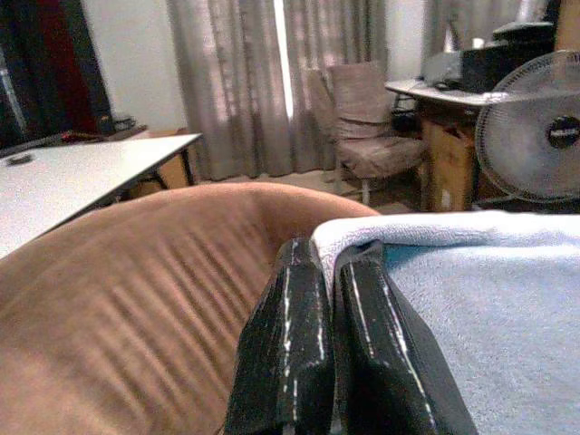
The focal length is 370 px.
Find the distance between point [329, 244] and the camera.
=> About 9.2 cm.
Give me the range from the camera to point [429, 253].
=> About 10.4 cm.
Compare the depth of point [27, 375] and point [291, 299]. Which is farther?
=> Point [27, 375].
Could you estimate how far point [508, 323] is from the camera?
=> About 9.5 cm.
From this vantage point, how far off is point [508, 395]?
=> About 8.5 cm.
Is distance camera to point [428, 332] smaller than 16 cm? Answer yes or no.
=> Yes.
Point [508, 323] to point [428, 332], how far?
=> About 4.3 cm.
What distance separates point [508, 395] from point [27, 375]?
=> About 47.9 cm.
